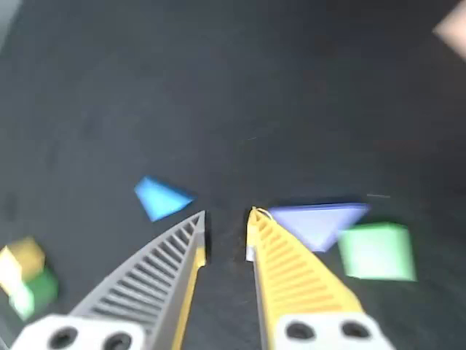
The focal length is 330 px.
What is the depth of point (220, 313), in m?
0.28
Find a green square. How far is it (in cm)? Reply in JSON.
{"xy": [378, 251], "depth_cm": 21.7}
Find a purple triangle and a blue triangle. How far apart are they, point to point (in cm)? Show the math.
Purple triangle: at (317, 219), depth ≈ 23.5 cm
Blue triangle: at (162, 199), depth ≈ 28.2 cm
Difference in the image plane ≈ 11.9 cm
Depth difference = 28.2 - 23.5 = 4.7 cm
Total distance = √(difference in the image plane² + depth difference²) = √(11.9² + 4.7²) = 12.8 cm
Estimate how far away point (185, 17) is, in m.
0.24
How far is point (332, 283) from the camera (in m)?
0.09
